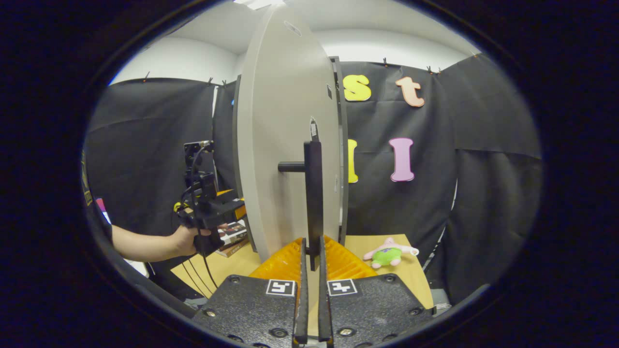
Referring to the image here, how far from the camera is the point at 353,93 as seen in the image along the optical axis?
0.714m

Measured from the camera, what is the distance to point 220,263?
492 mm

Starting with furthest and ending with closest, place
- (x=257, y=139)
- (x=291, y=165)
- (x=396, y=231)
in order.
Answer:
(x=396, y=231)
(x=291, y=165)
(x=257, y=139)

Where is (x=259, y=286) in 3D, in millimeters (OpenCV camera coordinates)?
(-26, 62, 56)

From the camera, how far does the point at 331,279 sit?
0.070 meters

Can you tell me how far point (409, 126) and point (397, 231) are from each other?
2.173ft

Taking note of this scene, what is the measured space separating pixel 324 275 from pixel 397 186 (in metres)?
0.784

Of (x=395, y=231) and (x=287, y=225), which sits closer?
(x=287, y=225)

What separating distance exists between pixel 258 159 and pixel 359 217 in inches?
32.15

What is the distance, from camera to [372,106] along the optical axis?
696 mm

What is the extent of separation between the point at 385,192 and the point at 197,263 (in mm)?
993

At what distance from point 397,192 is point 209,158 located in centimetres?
130.4

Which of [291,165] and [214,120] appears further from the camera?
[214,120]

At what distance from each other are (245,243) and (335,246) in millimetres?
699

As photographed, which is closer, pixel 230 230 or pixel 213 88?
pixel 230 230

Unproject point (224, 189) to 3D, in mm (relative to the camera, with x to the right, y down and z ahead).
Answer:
(-676, 100, 1067)

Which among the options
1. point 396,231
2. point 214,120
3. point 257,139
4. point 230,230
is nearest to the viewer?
point 257,139

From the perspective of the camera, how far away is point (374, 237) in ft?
2.341

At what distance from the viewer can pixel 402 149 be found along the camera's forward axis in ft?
2.232

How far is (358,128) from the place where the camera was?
745mm

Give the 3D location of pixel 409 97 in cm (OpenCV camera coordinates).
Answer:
(53.3, -49.7, 60.5)

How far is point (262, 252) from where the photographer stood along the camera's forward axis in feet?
0.377

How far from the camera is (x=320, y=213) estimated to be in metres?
0.125
